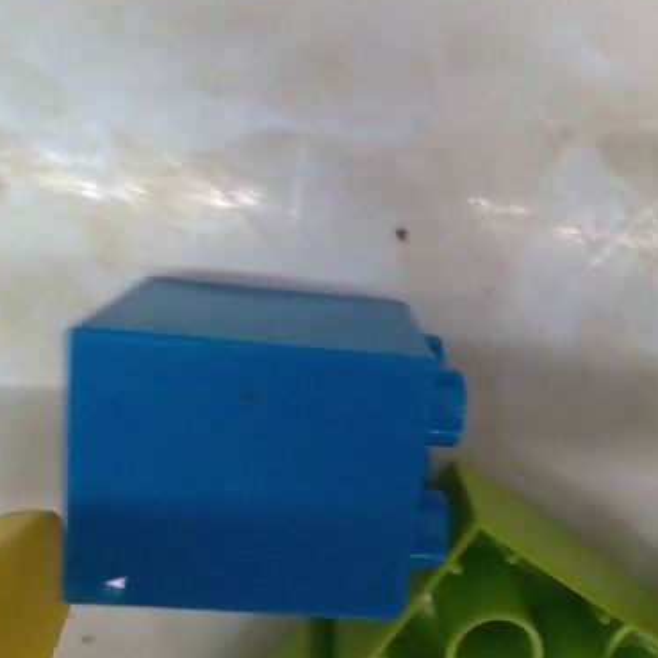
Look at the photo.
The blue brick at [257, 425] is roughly 39 millimeters across.
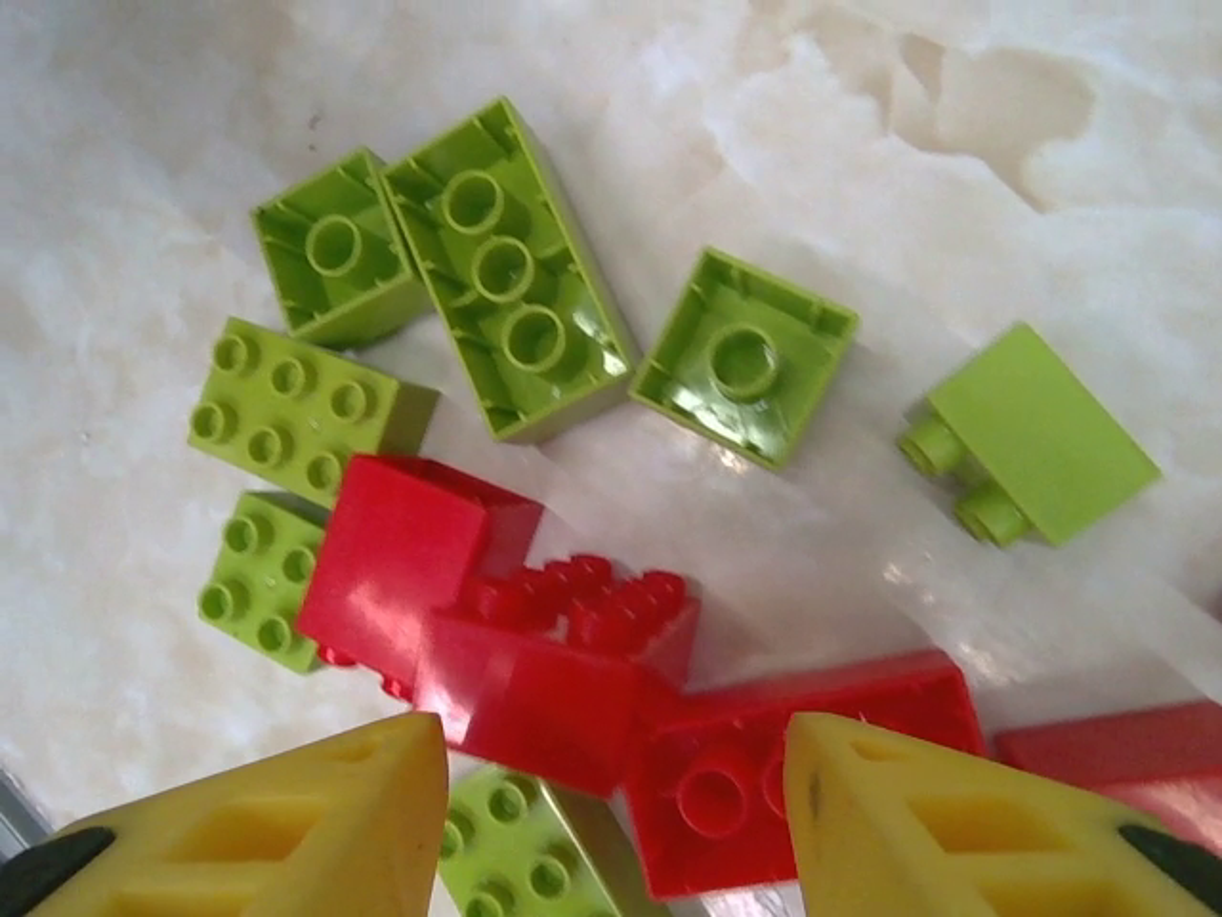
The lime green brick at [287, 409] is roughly 32 millimeters across.
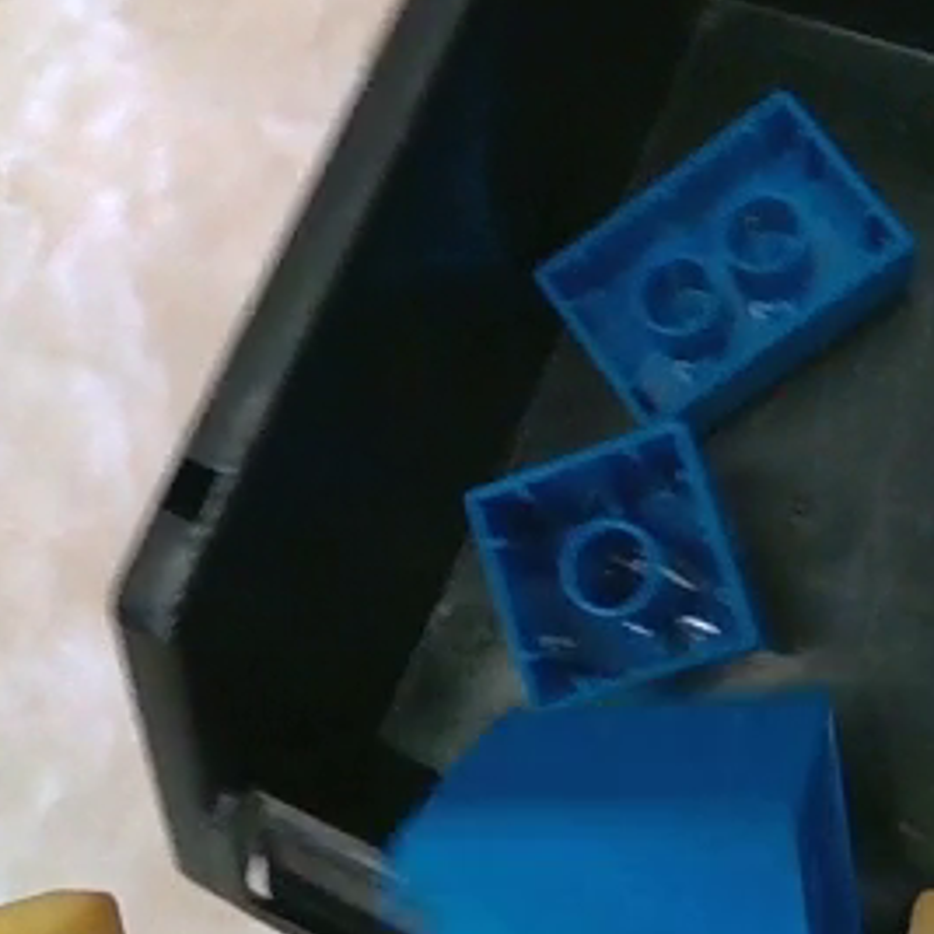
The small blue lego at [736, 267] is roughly 47 millimeters across.
